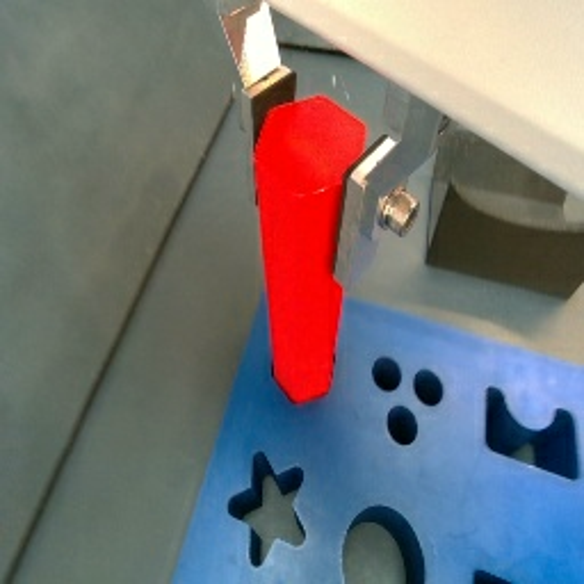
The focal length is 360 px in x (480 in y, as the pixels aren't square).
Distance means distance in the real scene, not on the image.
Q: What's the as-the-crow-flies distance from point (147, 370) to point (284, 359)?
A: Measured in 3D, the distance from point (147, 370) to point (284, 359) is 16.1 centimeters.
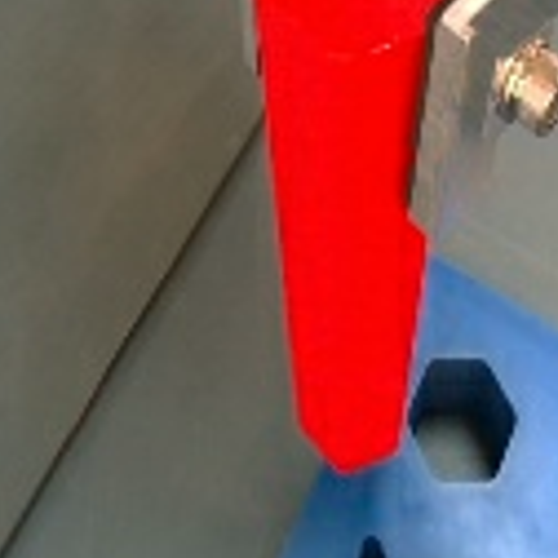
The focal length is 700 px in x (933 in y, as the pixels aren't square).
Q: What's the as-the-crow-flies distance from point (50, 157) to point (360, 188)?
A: Measured in 3D, the distance from point (50, 157) to point (360, 188) is 24.0 centimeters.
